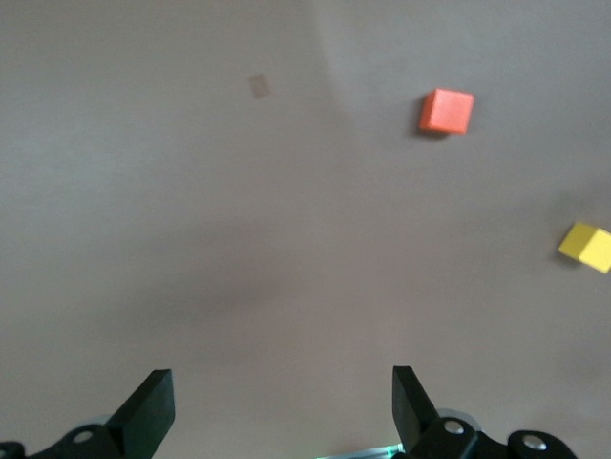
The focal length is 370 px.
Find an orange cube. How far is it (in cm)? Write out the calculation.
Position in the image: (446, 112)
Opposite edges: (421, 108), (470, 116)
Apparent span = √((470 - 421)² + (116 - 108)²) = 50 px
True span ≈ 6.5 cm
Depth = focal length × true span / apparent span = 370 × 6.5 / 50 = 48.1 cm
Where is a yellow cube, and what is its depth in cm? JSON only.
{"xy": [584, 245], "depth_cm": 53.1}
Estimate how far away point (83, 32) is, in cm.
50.1
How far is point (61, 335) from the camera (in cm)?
61.4
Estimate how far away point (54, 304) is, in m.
0.600
